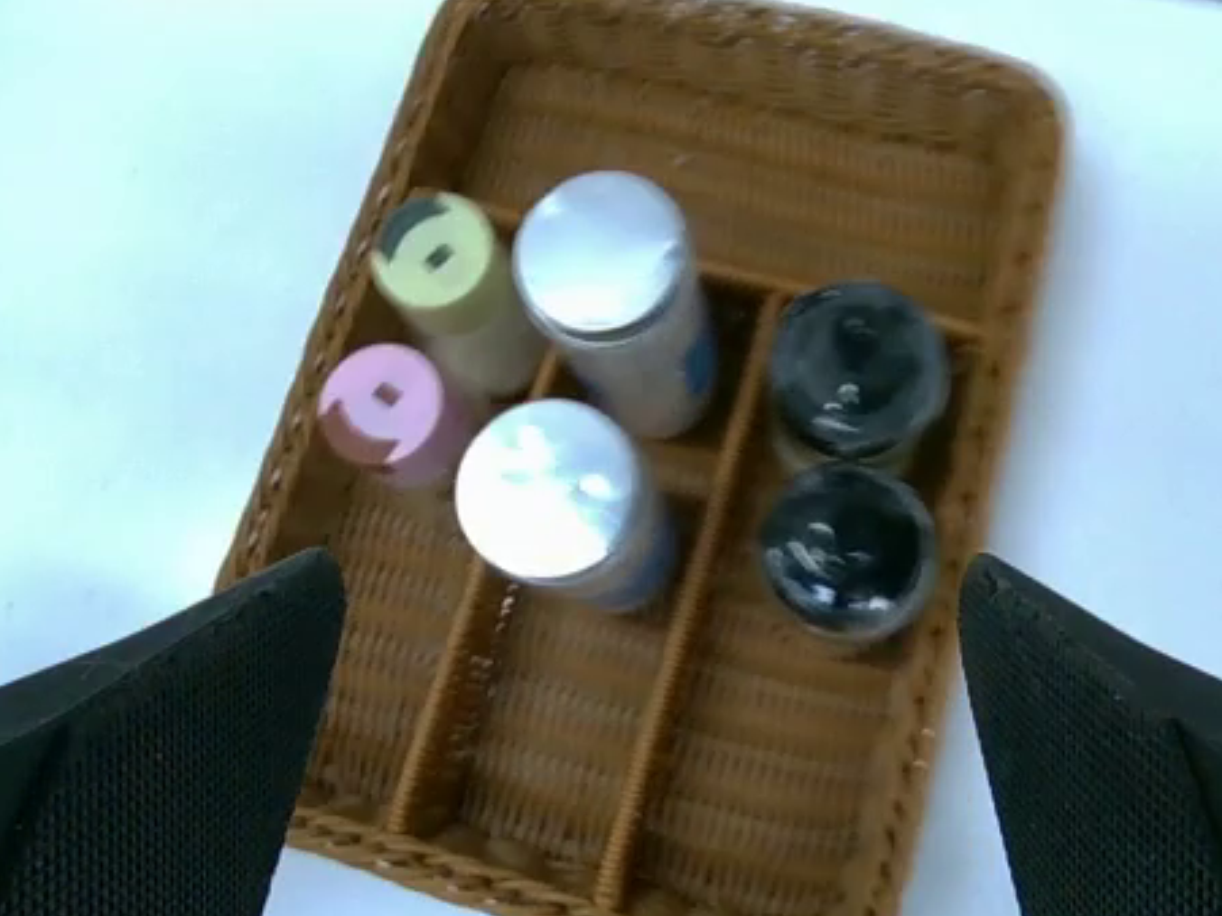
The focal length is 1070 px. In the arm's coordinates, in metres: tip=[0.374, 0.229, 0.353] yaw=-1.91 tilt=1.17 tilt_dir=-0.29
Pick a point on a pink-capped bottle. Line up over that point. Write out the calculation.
Pink-capped bottle: pixel (388, 410)
Where the gripper would land: (763, 701)
Gap right in the image ≈ -0.130 m
Gap up in the image ≈ 0.098 m
Image right, in the arm's axes = (cos(yaw), sin(yaw)) = (cos(-1.91), sin(-1.91)) = (-0.333, -0.943)
Image up, in the arm's axes = (-sin(yaw), cos(yaw)) = (0.943, -0.333)
Move = gap right · image right + gap up · image up = -0.130 · (-0.333, -0.943) + 0.098 · (0.943, -0.333) = (0.136, 0.090) m
Target = tip + move = (0.374, 0.229) + (0.136, 0.090) = (0.510, 0.319) m
Length of the move = √(0.136² + 0.090²) = 0.163 m
Lined up already (within 0.02 m)? 0.163 ≥ 0.02, so no
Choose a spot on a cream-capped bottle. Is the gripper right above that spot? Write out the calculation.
Cream-capped bottle: pixel (443, 264)
Where the gripper would land: (763, 701)
Gap right in the image ≈ -0.113 m
Gap up in the image ≈ 0.156 m
Image right, in the arm's axes = (cos(yaw), sin(yaw)) = (cos(-1.91), sin(-1.91)) = (-0.333, -0.943)
Image up, in the arm's axes = (-sin(yaw), cos(yaw)) = (0.943, -0.333)
Move = gap right · image right + gap up · image up = -0.113 · (-0.333, -0.943) + 0.156 · (0.943, -0.333) = (0.185, 0.055) m
Target = tip + move = (0.374, 0.229) + (0.185, 0.055) = (0.559, 0.284) m
Length of the move = √(0.185² + 0.055²) = 0.193 m
Lined up (within 0.02 m)? 0.193 ≥ 0.02, so no
